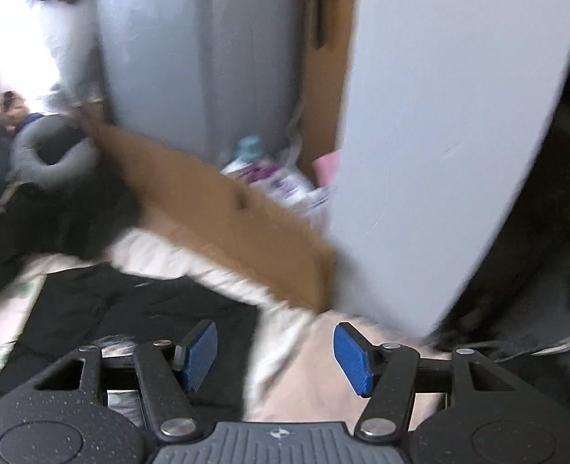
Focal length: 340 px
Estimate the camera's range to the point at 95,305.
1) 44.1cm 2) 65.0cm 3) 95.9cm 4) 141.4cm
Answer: 2)
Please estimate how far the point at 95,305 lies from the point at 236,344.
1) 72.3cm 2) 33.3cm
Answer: 2)
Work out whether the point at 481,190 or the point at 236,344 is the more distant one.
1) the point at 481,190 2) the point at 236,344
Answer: 2)
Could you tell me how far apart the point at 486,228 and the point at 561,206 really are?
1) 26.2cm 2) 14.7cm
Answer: 1)
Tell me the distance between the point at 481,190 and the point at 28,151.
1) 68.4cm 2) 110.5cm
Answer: 2)
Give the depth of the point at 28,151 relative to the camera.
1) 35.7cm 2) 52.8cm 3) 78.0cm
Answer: 3)
